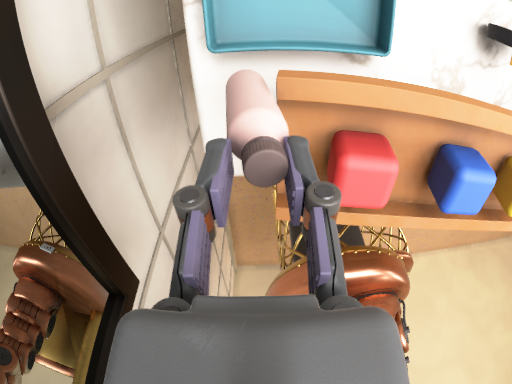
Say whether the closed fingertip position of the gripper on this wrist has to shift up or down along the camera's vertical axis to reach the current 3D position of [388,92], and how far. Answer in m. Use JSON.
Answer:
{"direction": "up", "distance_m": 0.060}

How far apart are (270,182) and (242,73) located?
0.116 m

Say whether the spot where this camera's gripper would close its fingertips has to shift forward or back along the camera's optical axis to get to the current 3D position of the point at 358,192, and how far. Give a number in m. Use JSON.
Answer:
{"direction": "forward", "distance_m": 0.055}

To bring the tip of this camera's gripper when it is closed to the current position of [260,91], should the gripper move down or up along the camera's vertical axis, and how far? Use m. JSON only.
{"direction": "up", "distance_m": 0.053}

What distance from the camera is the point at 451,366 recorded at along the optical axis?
125.7cm

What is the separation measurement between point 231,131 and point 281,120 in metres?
0.028

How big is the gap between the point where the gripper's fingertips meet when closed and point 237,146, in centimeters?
1.7

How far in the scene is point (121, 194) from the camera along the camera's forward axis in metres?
0.434

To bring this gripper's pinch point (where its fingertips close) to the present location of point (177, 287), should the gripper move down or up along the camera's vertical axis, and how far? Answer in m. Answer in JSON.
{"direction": "down", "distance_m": 0.043}

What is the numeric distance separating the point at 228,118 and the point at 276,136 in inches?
1.35

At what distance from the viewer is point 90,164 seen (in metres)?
0.338

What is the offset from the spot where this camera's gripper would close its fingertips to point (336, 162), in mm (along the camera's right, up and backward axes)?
(59, 11, -50)

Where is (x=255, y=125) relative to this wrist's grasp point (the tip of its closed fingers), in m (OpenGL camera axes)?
(-0.001, 0.023, 0.005)

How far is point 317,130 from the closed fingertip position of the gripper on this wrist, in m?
0.107

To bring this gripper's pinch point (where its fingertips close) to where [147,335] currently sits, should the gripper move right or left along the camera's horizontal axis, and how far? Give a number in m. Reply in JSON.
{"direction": "left", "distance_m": 0.025}

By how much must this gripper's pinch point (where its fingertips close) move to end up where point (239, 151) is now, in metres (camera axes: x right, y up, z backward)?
(-0.010, 0.011, -0.003)

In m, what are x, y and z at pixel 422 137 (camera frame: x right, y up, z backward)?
(0.152, 0.050, -0.201)

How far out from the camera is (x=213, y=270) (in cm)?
124.9

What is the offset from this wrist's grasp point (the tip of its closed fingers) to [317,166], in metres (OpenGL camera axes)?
(0.058, 0.013, -0.108)

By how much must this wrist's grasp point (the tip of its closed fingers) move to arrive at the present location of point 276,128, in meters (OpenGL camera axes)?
(0.010, 0.022, 0.002)
